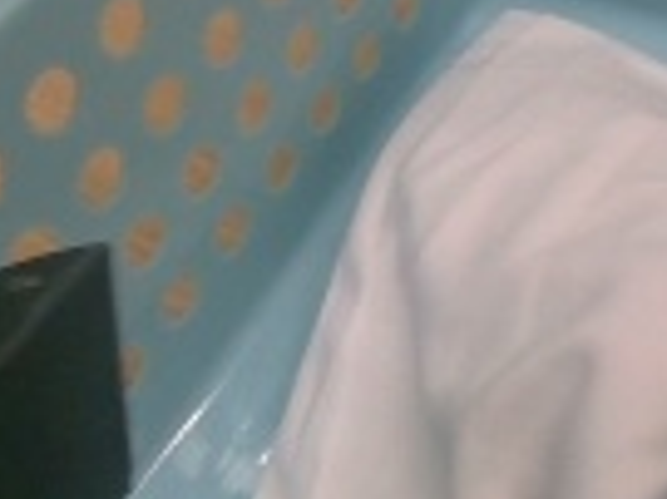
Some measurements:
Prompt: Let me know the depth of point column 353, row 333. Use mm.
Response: 175mm

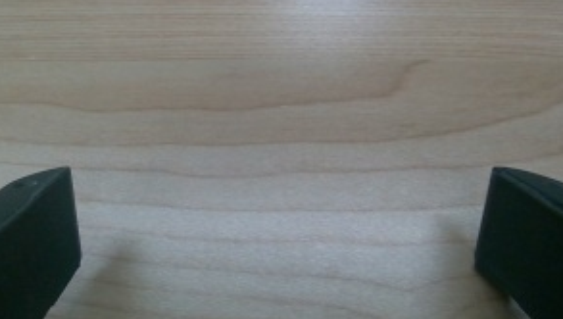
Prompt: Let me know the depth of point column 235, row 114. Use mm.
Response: 120mm

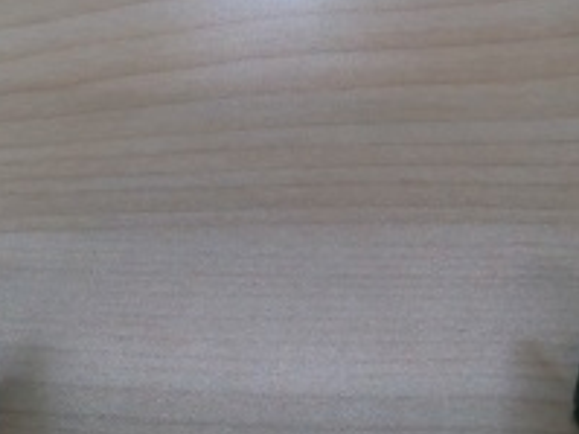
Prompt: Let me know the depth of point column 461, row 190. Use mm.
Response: 121mm

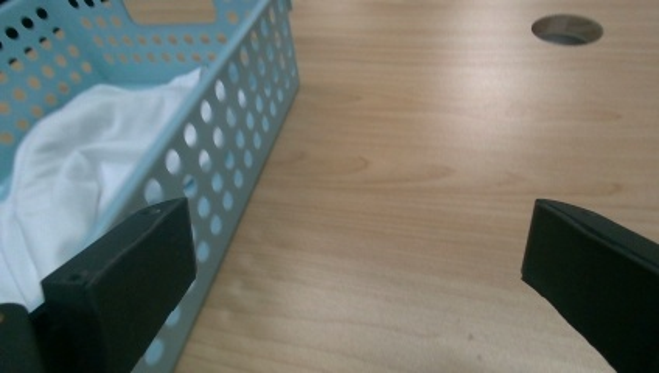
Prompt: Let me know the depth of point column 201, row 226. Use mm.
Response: 156mm

